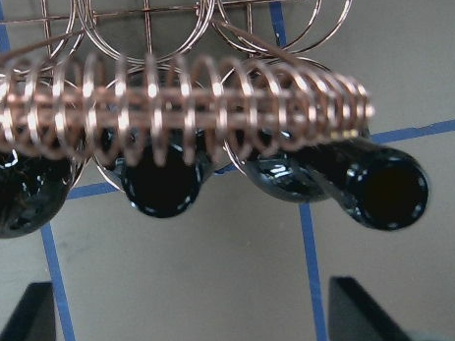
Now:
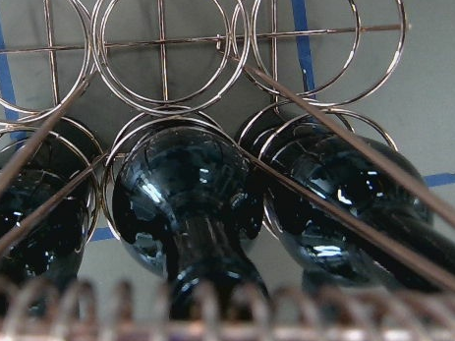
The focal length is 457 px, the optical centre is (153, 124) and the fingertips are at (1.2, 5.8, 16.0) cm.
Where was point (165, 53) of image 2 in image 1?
[149, 20]
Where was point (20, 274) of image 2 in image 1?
[17, 188]
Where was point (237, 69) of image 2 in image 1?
[204, 23]
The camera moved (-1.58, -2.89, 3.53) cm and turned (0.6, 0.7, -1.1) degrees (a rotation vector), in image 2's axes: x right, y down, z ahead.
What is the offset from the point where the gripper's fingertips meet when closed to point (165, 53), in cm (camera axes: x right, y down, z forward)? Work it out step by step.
In image 1: (149, 20)
Lens distortion: small
Without the rotation = (149, 20) rotated by (-0.6, -0.7, 1.1) degrees = (145, 25)
Shift in y = 25 − 53 = -28 px
Pixels from centre = 25 − 124 = -99 px
Depth = (focal length × move down − pixels from centre × move ahead) / shift = (457 × (-2.89) − (-99) × 3.53) / (-28) = (-1320.73 − (-349.47)) / (-28) = -971.26 / (-28) = 34.7 cm
Right of the camera = (x − centre x) × depth / focal length = (165 − 153) × 34.7 / 457 = 0.9 cm
Down from the camera = (y − centre y) × depth / focal length = (53 − 124) × 34.7 / 457 = -5.4 cm
From the fingertips = (right, down, depth) − fingertips = (0.9, -5.4, 34.7) − (1.2, 5.8, 16.0) = (-0.3, -11.2, 18.7) cm
Would closing now pinch that exact spot? no
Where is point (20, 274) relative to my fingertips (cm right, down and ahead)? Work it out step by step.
In image 1: (17, 188)
Lens distortion: small
Without the rotation = (17, 188) rotated by (-0.6, -0.7, 1.1) degrees = (9, 190)
Shift in y = 190 − 274 = -84 px
Pixels from centre = 190 − 124 = 66 px
Depth = (focal length × move down − pixels from centre × move ahead) / shift = (457 × (-2.89) − 66 × 3.53) / (-84) = (-1320.73 − 232.98) / (-84) = -1553.71 / (-84) = 18.5 cm
Right of the camera = (x − centre x) × depth / focal length = (20 − 153) × 18.5 / 457 = -5.4 cm
Down from the camera = (y − centre y) × depth / focal length = (274 − 124) × 18.5 / 457 = 6.1 cm
From the fingertips = (right, down, depth) − fingertips = (-5.4, 6.1, 18.5) − (1.2, 5.8, 16.0) = (-6.6, 0.3, 2.5) cm
Would closing now pinch that exact spot? no
